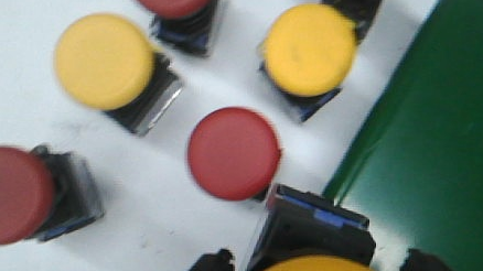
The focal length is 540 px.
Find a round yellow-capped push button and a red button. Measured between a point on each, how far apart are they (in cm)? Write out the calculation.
Round yellow-capped push button: at (104, 54), depth ~ 21.7 cm
Red button: at (9, 185), depth ~ 21.0 cm
Difference across the image ~ 6.2 cm
Depth difference = 21.7 - 21.0 = 0.7 cm
Total distance = sqrt(difference across the image**2 + depth difference**2) = sqrt(6.2**2 + 0.7**2) = 6.2 cm
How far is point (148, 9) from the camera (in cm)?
22.3
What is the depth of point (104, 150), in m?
0.288
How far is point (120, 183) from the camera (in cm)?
28.8
